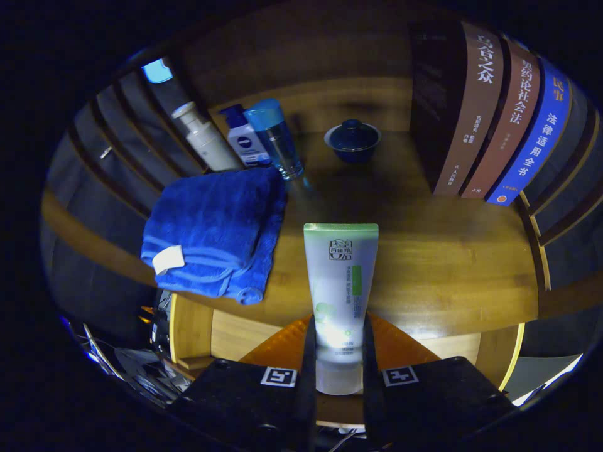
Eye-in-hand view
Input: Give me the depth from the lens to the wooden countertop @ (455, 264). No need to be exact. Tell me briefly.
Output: Somewhere near 17 cm.
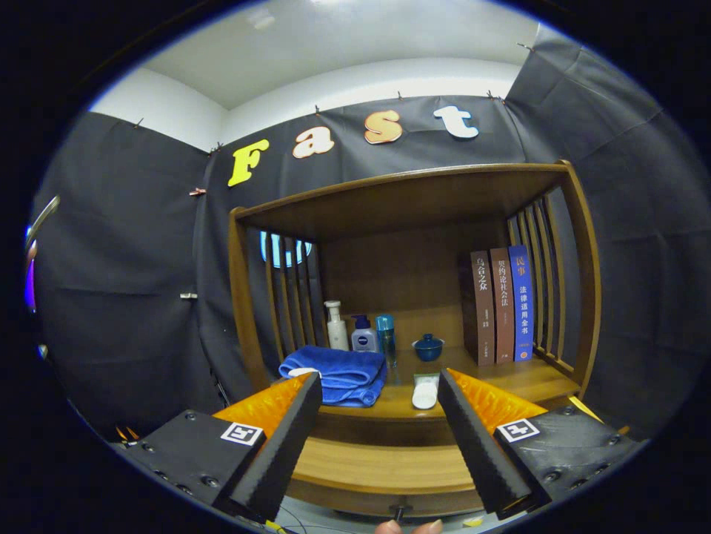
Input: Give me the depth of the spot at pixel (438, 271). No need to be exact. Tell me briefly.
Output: Somewhere near 60 cm.
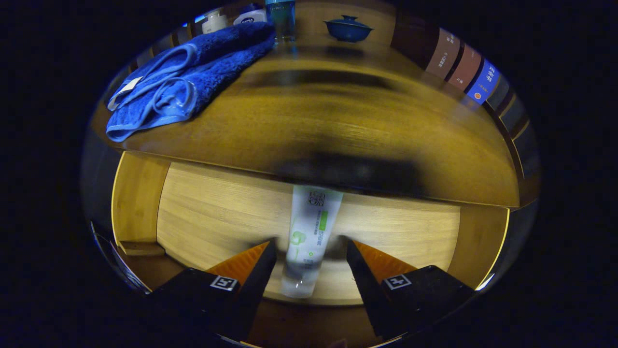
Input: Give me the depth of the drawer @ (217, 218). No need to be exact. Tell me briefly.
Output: Somewhere near 16 cm.
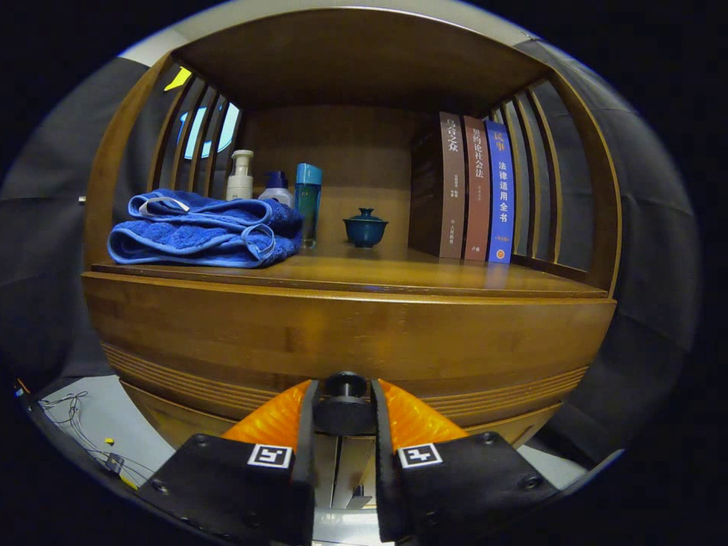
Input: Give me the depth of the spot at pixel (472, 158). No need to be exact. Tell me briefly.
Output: Somewhere near 30 cm.
